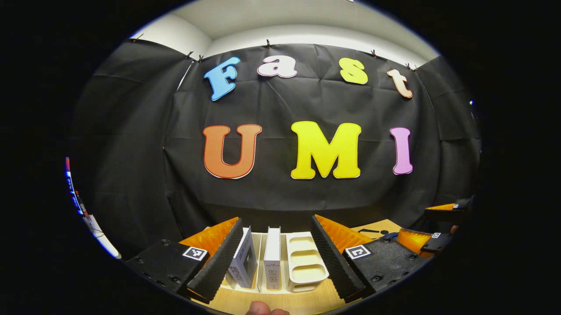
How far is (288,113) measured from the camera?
0.593 m

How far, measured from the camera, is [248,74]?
607mm

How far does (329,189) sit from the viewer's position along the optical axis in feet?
1.947

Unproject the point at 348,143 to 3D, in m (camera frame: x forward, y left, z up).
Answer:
(0.580, -0.313, 0.083)

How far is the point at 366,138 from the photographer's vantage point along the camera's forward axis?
58.1cm

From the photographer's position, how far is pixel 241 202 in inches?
23.30

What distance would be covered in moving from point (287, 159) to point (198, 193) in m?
0.475

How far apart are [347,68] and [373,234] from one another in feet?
3.466

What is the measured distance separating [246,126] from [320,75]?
0.505m

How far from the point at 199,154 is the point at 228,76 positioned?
510 millimetres

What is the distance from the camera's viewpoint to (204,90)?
0.596 metres

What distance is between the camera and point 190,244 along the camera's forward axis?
0.071 m

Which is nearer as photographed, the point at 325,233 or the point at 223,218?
the point at 325,233

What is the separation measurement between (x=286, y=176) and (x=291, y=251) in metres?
0.359

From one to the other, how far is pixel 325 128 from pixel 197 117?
625 mm

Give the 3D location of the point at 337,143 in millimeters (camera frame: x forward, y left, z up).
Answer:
(581, -258, 81)

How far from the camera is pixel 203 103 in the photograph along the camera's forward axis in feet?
1.942

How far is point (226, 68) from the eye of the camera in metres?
0.608

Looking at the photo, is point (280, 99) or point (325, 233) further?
point (280, 99)

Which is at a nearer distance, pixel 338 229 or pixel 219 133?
pixel 338 229

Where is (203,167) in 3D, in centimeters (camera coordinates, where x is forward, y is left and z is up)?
(57.8, 35.6, -4.3)
